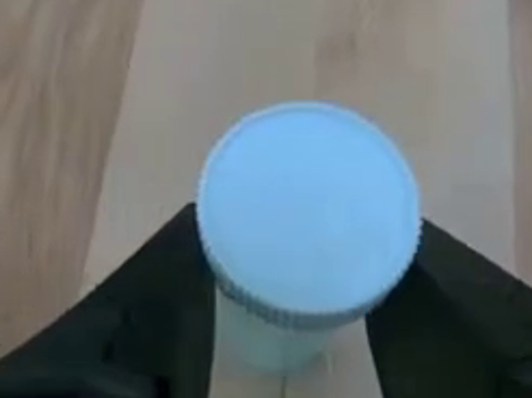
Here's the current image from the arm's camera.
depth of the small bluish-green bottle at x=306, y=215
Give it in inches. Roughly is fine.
Around 3in
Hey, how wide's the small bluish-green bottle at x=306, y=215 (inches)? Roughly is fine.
Around 1in
